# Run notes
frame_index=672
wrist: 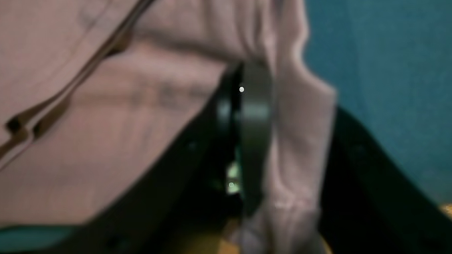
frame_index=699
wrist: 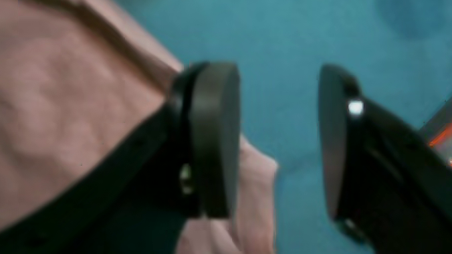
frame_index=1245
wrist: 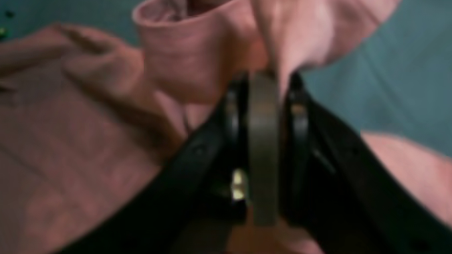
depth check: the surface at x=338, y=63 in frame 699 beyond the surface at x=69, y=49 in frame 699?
No

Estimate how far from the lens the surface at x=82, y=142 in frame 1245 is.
39.0 centimetres

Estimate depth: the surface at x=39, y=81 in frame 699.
30.2 centimetres

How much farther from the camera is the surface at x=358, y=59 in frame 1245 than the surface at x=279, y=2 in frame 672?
14.2 centimetres

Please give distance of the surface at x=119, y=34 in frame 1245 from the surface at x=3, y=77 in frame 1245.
19.0 centimetres

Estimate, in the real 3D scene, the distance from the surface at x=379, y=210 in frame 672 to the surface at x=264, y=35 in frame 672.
6.4 centimetres

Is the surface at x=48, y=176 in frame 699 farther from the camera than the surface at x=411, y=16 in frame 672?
Yes

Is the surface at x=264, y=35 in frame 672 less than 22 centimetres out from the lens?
Yes

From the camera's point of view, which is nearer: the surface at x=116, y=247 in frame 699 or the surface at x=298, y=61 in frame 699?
The surface at x=116, y=247 in frame 699

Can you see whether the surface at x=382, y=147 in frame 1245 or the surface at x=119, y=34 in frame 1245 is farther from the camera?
The surface at x=119, y=34 in frame 1245

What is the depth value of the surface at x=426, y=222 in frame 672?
5.8 centimetres

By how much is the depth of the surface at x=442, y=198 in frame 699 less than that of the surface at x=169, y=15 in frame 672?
7.3 centimetres

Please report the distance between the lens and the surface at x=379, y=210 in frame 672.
6.2 centimetres

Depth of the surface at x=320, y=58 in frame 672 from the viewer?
12.0 centimetres

